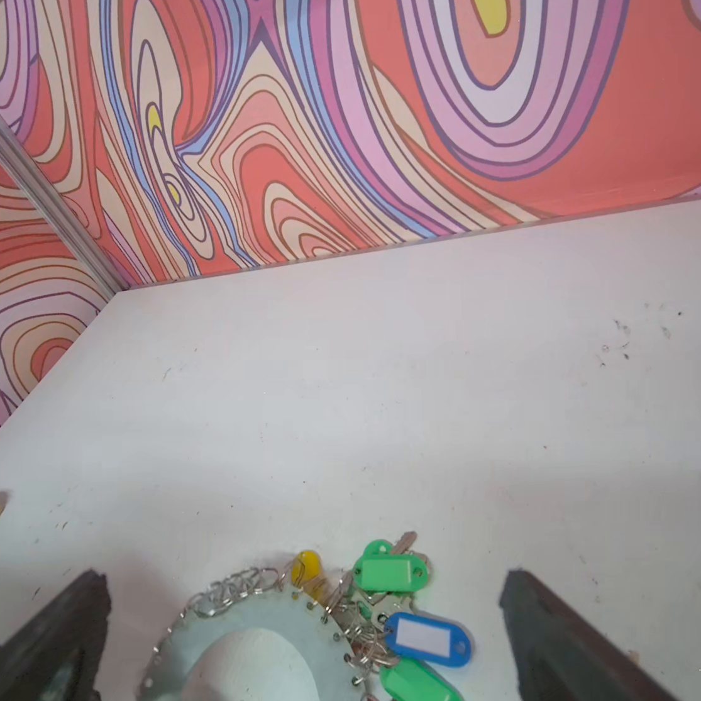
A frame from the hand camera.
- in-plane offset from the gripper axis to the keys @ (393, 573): 60 millimeters to the right / 165 millimeters down
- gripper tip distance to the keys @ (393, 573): 220 millimeters
